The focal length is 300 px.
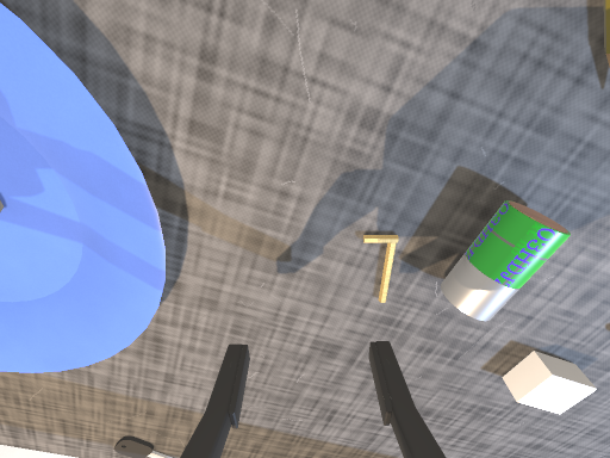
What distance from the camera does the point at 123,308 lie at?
153 millimetres

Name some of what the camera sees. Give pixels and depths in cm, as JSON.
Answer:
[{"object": "battery", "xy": [502, 260], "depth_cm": 12.4}, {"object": "block", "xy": [547, 383], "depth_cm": 17.2}, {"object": "hex key", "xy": [388, 260], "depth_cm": 14.8}]

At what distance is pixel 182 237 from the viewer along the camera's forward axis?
0.15m

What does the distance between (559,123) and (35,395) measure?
13.73 inches

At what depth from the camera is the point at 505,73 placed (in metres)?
0.11

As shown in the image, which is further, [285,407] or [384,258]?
[285,407]

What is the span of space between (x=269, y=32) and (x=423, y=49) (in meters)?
0.06

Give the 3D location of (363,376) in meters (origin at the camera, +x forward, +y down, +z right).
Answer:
(0.199, 0.098, 0.039)

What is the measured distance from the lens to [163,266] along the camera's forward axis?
13.6 cm

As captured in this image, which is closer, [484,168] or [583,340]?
[484,168]

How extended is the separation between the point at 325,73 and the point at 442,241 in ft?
0.31

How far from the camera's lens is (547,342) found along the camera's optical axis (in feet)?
0.59

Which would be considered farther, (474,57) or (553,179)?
(553,179)

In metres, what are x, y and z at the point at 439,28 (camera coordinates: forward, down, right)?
(0.104, -0.069, 0.046)

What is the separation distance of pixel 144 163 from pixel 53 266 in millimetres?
79

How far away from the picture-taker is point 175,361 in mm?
194

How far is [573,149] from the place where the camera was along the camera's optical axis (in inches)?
4.86

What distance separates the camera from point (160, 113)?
11.9 centimetres
